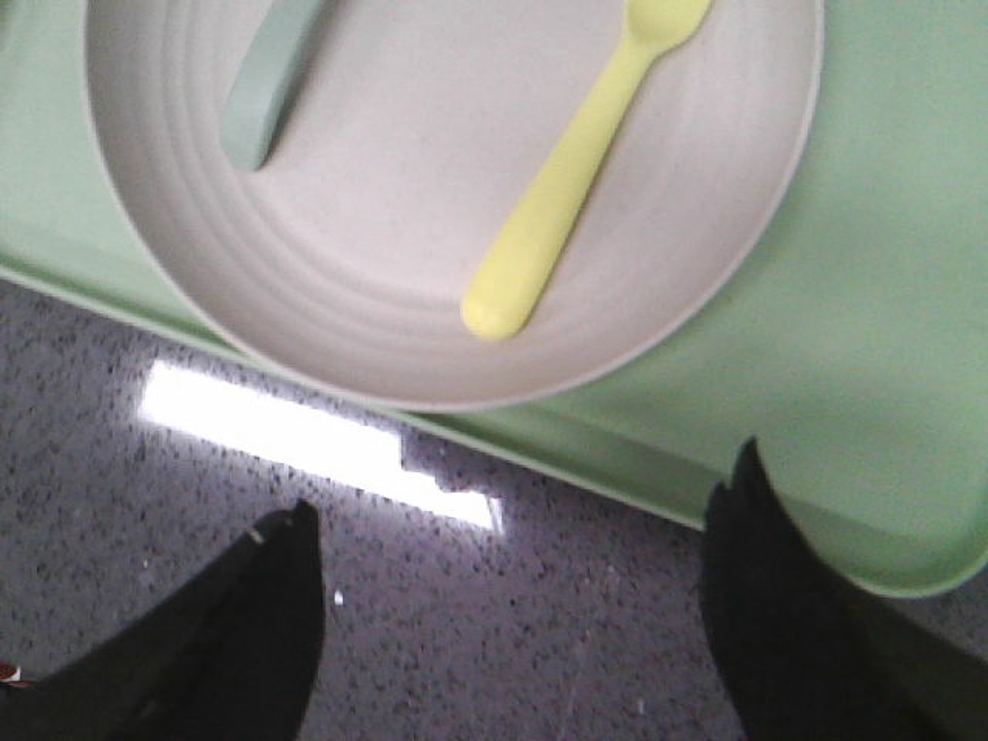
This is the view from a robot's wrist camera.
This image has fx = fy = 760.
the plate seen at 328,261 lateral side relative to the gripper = left
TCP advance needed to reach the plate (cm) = 15.5
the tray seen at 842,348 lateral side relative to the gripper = right
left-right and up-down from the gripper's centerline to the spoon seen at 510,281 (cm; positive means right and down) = (+0.3, -0.4)
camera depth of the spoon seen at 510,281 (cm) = 25.2
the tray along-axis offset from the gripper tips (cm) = 14.2
